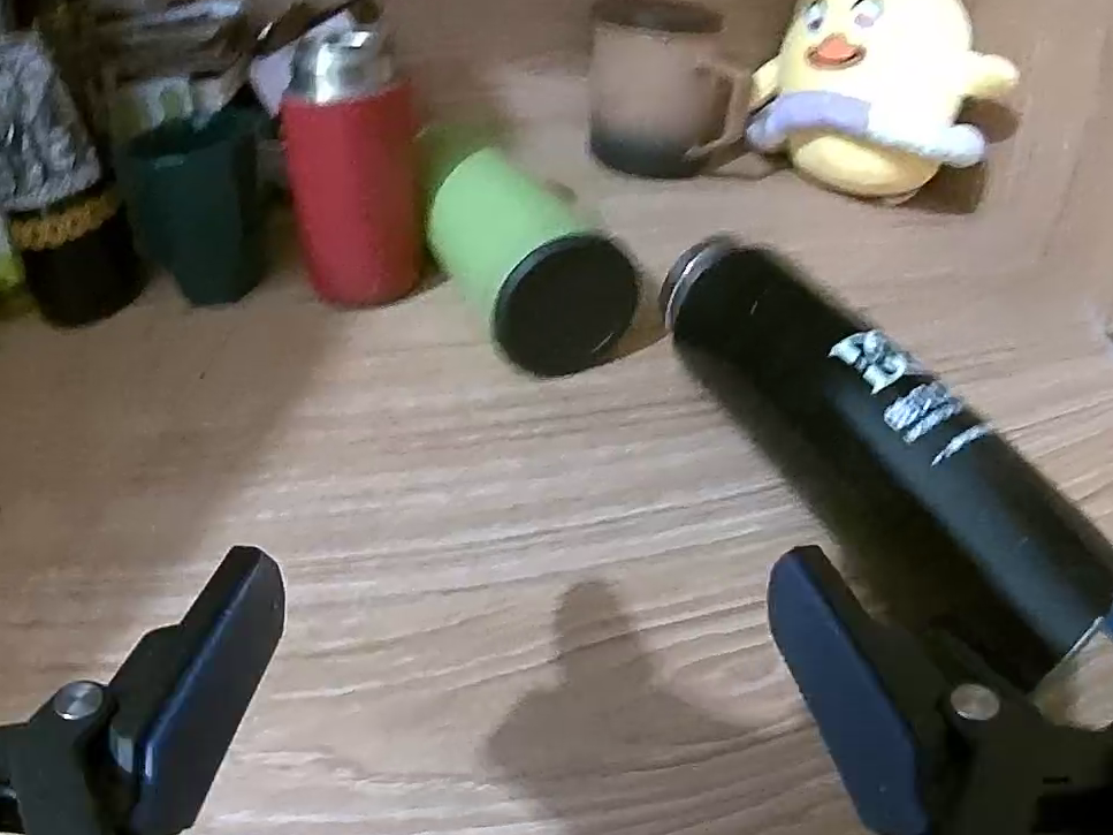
Input: From the camera's view, which of left or right makes the statement 'the yellow plush chick at (x=875, y=67) lies to the ___ of the brown mug at (x=657, y=73)' untrue?
Output: left
Input: If a box is put right beside the red flask at (x=344, y=114) on its right-hand side in the picture, is it horizontally closer to the green tumbler at (x=556, y=291) than the red flask at (x=344, y=114) is?
Output: yes
Input: If a tape measure were stretched from the yellow plush chick at (x=875, y=67) to the red flask at (x=344, y=114), which way would it unroll in the image, left or right?
Output: left
Input: After mirroring the image horizontally, which of the two has the larger x coordinate, the dark green cup at (x=191, y=176) or the brown mug at (x=657, y=73)?
Output: the dark green cup
Input: First claim: the brown mug at (x=657, y=73) is closer to the camera than the red flask at (x=344, y=114). Second claim: the red flask at (x=344, y=114) is closer to the camera than the brown mug at (x=657, y=73). Which should be rejected, the first claim or the second claim?
Output: the first claim
